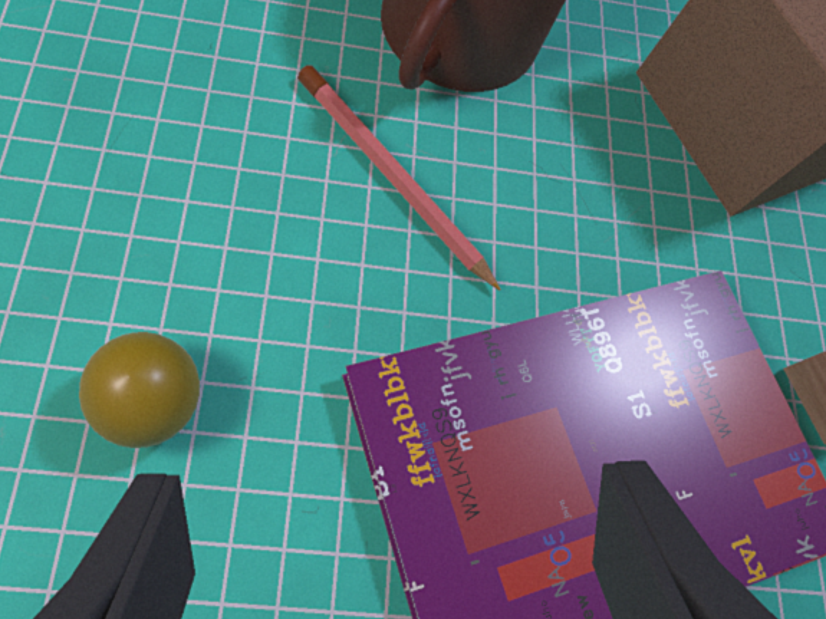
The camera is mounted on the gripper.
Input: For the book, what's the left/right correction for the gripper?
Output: Right by 2.6 inches
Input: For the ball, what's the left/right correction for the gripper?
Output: Left by 3.3 inches
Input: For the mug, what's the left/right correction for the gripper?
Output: Right by 1.8 inches
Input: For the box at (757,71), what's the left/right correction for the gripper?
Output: Right by 6.6 inches
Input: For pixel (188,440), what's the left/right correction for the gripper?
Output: Left by 3.0 inches
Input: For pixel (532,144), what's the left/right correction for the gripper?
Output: Right by 3.0 inches
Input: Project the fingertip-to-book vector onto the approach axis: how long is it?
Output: 6.4 inches
